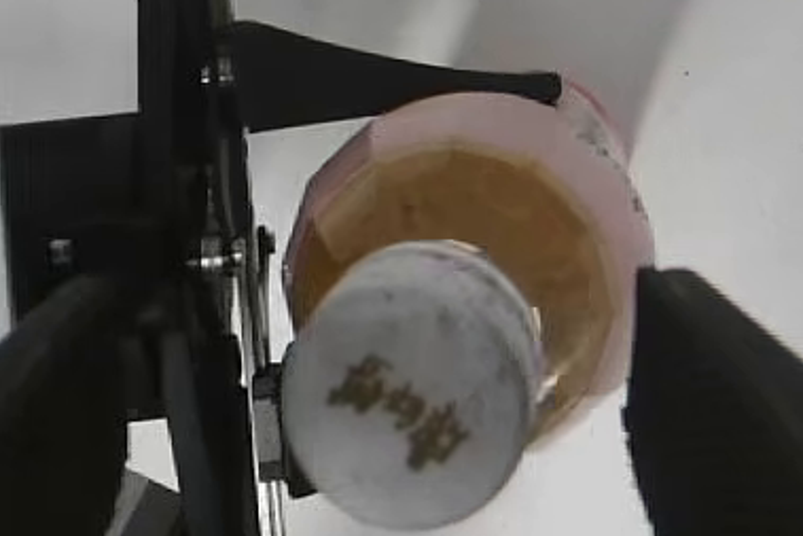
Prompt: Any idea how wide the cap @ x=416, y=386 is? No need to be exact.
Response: 28mm

